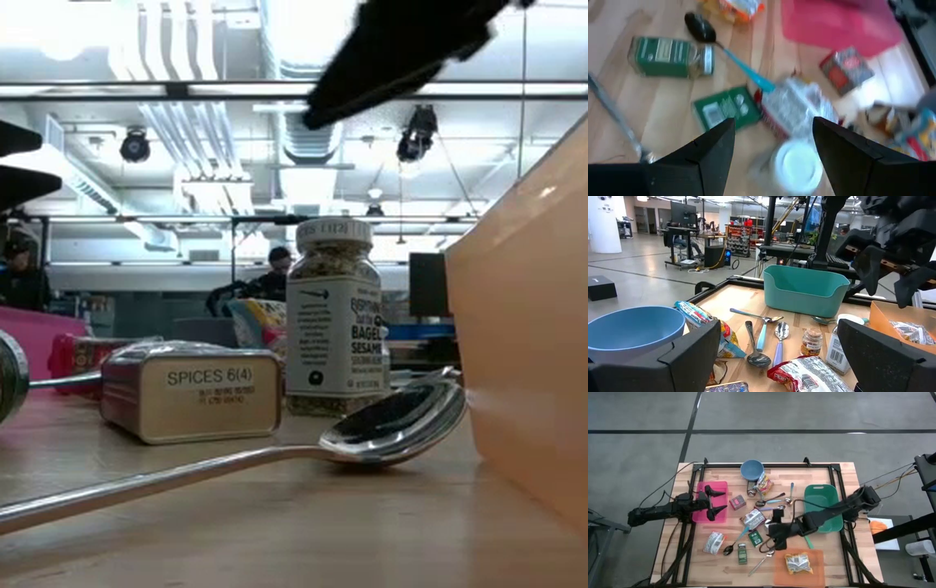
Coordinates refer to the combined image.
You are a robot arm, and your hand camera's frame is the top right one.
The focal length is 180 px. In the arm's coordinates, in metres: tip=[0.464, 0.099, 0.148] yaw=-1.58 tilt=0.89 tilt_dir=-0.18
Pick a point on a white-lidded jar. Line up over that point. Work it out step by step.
White-lidded jar: pixel (797, 163)
Going straight down, the gripper lands at: (744, 164)
Gap right in the image ≈ 0.033 m
Gap up in the image ≈ -0.012 m
Image right, in the arm's axes = (cos(yaw), sin(yaw)) = (cos(-1.58), sin(-1.58)) = (-0.009, -1.000)
Image up, in the arm's axes = (-sin(yaw), cos(yaw)) = (1.000, -0.009)
Move = gap right × image right + gap up × image up = 0.033 × (-0.009, -1.000) + (-0.012) × (1.000, -0.009) = (-0.012, -0.033) m
Goal = tip + move = (0.464, 0.099) + (-0.012, -0.033) = (0.452, 0.066) m
Length of the move = √((-0.012)² + (-0.033)²) = 0.035 m
Lined up before moving (within 0.02 m)? 0.035 ≥ 0.02, so no
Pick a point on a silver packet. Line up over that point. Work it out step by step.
Silver packet: pixel (797, 111)
Going straight down, the gripper lands at: (744, 164)
Gap right in the image ≈ 0.068 m
Gap up in the image ≈ 0.071 m
Image right, in the arm's axes = (cos(yaw), sin(yaw)) = (cos(-1.58), sin(-1.58)) = (-0.009, -1.000)
Image up, in the arm's axes = (-sin(yaw), cos(yaw)) = (1.000, -0.009)
Move = gap right × image right + gap up × image up = 0.068 × (-0.009, -1.000) + 0.071 × (1.000, -0.009) = (0.070, -0.069) m
Goal = tip + move = (0.464, 0.099) + (0.070, -0.069) = (0.534, 0.030) m
Length of the move = √(0.070² + (-0.069)²) = 0.098 m
Lined up before moving (within 0.02 m)? 0.098 ≥ 0.02, so no
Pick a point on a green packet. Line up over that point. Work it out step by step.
Green packet: pixel (724, 109)
Going straight down, the gripper lands at: (744, 164)
Gap right in the image ≈ -0.036 m
Gap up in the image ≈ 0.064 m
Image right, in the arm's axes = (cos(yaw), sin(yaw)) = (cos(-1.58), sin(-1.58)) = (-0.009, -1.000)
Image up, in the arm's axes = (-sin(yaw), cos(yaw)) = (1.000, -0.009)
Move = gap right × image right + gap up × image up = -0.036 × (-0.009, -1.000) + 0.064 × (1.000, -0.009) = (0.064, 0.035) m
Goal = tip + move = (0.464, 0.099) + (0.064, 0.035) = (0.528, 0.134) m
Length of the move = √(0.064² + 0.035²) = 0.073 m
Lined up before moving (within 0.02 m)? 0.073 ≥ 0.02, so no
